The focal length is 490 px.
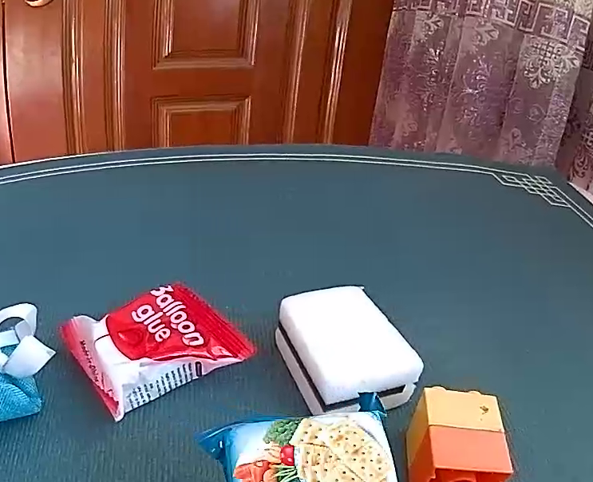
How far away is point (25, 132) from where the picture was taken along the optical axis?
862mm

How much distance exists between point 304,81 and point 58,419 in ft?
2.82

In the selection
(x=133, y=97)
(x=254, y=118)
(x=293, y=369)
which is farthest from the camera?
(x=254, y=118)

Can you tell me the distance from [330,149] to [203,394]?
0.33 meters

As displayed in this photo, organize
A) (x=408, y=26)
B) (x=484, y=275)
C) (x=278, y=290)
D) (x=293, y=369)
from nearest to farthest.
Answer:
(x=293, y=369), (x=278, y=290), (x=484, y=275), (x=408, y=26)

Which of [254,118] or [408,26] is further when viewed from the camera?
[254,118]

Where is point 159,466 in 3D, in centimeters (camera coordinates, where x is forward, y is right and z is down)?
(17.4, -5.6, 8.6)

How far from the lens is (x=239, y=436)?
0.11m

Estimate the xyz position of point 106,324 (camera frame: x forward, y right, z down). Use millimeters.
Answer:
(206, -85, 33)

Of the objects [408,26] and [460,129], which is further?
[408,26]

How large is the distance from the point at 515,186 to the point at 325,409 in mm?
383

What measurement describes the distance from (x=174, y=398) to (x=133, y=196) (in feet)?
0.70

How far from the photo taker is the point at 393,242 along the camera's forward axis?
1.122ft

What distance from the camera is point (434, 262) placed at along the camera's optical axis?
0.33 metres

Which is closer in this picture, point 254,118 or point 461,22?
point 461,22

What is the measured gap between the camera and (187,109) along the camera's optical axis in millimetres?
921

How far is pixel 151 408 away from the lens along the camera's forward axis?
0.20 metres

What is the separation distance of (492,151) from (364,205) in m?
0.29

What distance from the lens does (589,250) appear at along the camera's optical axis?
1.256 ft

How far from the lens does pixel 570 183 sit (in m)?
0.53

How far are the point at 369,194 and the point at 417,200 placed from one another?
40mm

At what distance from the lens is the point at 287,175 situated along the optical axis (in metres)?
0.42

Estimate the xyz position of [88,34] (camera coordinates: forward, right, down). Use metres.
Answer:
(0.807, -0.378, -0.409)
